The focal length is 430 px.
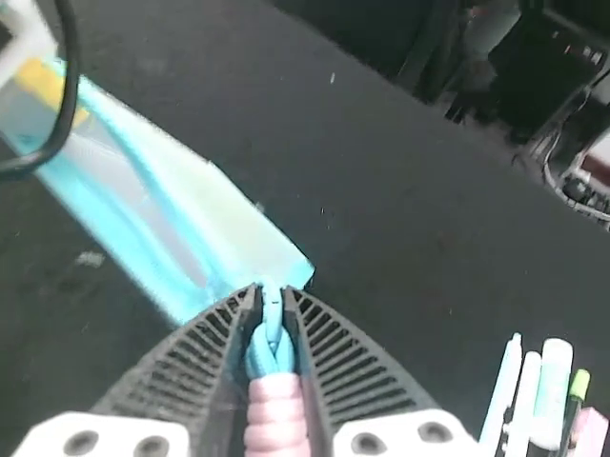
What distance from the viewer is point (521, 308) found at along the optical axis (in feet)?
1.132

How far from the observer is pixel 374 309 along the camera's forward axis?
0.320 metres

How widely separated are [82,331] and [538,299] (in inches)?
13.40

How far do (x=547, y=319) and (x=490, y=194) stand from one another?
121 mm

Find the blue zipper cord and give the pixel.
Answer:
(271, 343)

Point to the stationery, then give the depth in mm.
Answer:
(541, 391), 314 mm

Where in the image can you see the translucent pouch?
(172, 219)

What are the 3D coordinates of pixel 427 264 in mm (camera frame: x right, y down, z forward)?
(93, 29, 349)

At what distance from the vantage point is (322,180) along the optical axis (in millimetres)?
372

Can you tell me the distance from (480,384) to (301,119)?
0.268m

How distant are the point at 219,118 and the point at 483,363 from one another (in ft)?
0.970

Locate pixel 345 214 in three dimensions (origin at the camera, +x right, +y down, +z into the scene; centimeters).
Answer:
(2.7, -1.2, 35.8)

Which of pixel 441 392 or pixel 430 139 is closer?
pixel 441 392

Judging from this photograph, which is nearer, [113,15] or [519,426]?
[519,426]

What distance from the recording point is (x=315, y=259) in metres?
0.331

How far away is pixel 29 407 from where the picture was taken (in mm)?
246

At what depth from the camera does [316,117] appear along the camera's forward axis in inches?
16.10

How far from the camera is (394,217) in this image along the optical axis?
1.203 feet

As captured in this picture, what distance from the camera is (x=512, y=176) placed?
419 millimetres
